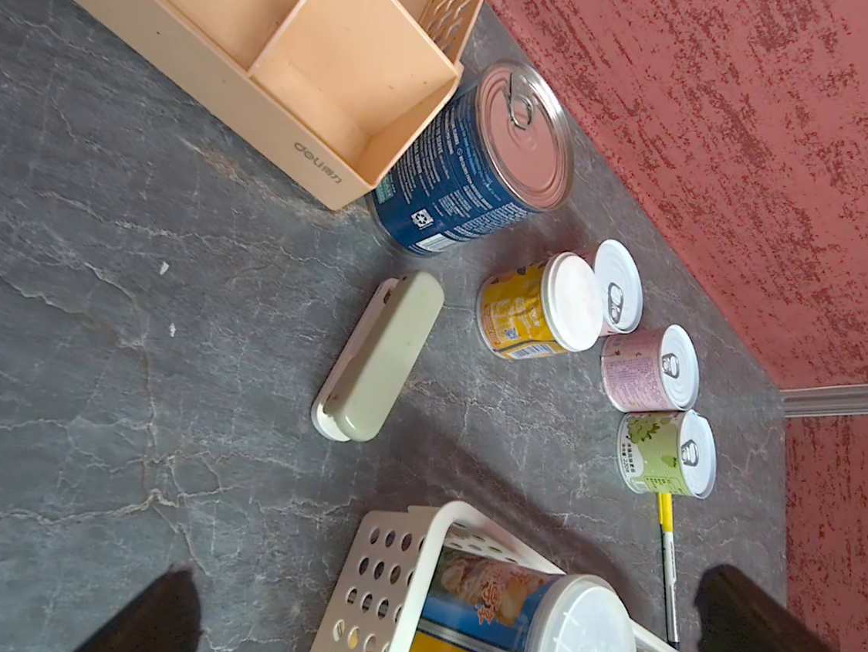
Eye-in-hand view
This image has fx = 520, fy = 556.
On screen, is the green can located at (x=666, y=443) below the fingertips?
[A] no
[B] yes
A

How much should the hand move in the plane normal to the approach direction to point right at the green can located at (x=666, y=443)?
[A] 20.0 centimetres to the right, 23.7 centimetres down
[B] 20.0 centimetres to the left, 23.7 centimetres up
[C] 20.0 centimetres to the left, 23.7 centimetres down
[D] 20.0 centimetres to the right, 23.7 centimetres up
A

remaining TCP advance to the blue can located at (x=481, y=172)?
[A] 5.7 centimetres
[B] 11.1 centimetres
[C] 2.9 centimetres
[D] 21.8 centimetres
D

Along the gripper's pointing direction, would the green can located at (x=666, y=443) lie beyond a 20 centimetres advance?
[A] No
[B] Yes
B

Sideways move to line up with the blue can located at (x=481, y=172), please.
1.8 centimetres to the right

